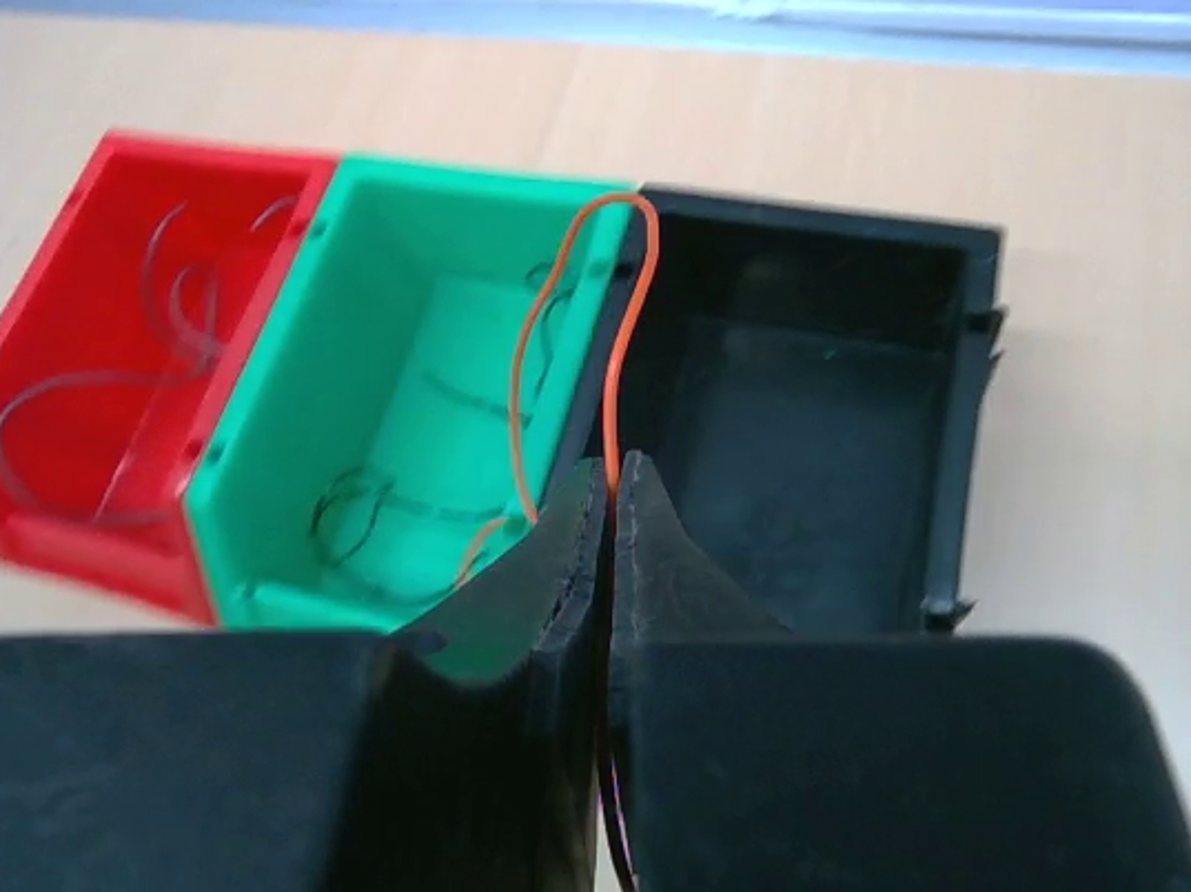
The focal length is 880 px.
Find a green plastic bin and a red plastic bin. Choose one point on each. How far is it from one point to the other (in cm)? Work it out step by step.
Green plastic bin: pixel (358, 464), depth ≈ 35.1 cm
Red plastic bin: pixel (80, 416), depth ≈ 36.2 cm
Difference in the image plane ≈ 12.2 cm
Depth difference = 36.2 - 35.1 = 1.1 cm
Total distance = sqrt(difference in the image plane^2 + depth difference^2) = sqrt(12.2^2 + 1.1^2) = 12.2 cm
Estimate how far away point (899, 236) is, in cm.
27.6
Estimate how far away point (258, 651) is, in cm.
3.4
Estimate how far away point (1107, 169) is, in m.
0.358
